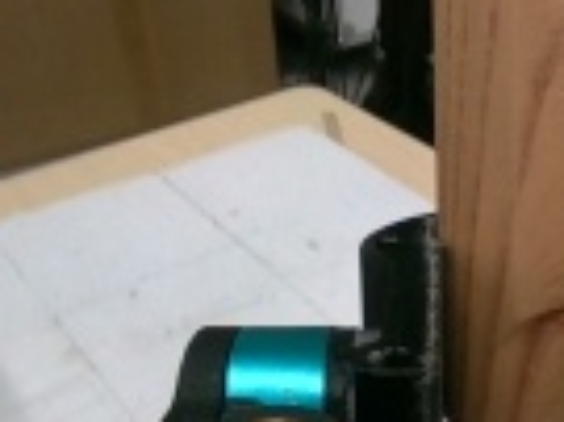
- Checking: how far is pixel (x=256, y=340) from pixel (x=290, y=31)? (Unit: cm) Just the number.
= 238.2
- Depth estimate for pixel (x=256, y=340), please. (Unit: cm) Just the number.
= 8.5
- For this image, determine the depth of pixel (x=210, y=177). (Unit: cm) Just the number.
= 71.3
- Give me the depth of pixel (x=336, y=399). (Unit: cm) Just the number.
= 7.9
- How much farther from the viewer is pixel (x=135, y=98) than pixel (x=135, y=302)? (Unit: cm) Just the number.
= 159.4
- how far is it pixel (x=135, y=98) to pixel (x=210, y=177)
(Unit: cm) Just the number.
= 150.1
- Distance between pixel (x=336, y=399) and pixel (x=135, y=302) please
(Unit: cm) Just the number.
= 50.8
